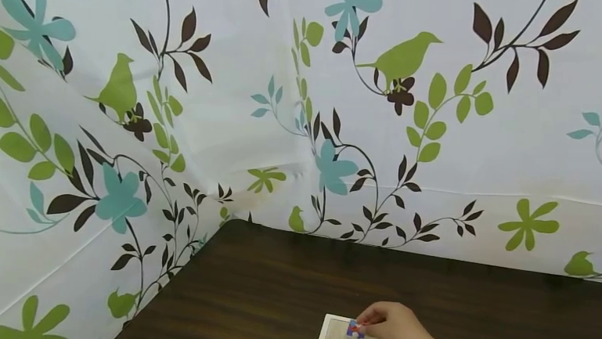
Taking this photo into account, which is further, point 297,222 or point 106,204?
point 297,222

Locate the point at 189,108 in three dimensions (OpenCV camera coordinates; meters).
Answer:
(-0.191, -0.114, 0.627)

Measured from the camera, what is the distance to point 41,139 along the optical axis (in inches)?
15.84

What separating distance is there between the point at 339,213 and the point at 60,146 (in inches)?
19.58

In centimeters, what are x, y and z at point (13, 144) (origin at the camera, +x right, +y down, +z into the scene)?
(-30.1, -2.8, 37.7)

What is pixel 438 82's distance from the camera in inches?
22.07

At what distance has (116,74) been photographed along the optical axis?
18.15 inches

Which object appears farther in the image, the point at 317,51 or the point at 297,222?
the point at 297,222

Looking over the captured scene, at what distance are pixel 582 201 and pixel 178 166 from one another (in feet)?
2.257

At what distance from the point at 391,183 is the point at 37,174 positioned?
533 millimetres

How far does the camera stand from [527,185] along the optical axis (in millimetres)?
622

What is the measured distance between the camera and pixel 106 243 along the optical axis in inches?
20.69

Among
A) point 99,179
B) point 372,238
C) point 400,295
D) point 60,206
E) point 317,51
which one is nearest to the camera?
point 60,206

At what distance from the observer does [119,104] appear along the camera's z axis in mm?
464

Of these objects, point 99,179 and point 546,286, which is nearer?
point 99,179

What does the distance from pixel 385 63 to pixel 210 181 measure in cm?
39.4

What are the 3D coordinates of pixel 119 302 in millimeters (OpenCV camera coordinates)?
(-306, 247, 578)

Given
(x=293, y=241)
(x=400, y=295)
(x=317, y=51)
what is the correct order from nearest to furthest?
(x=317, y=51), (x=400, y=295), (x=293, y=241)

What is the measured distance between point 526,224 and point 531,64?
1.045 ft

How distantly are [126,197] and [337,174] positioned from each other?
1.182 feet

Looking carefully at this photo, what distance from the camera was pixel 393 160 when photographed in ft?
2.089

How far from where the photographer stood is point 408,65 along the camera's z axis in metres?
0.557

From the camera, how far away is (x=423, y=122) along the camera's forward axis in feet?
1.944
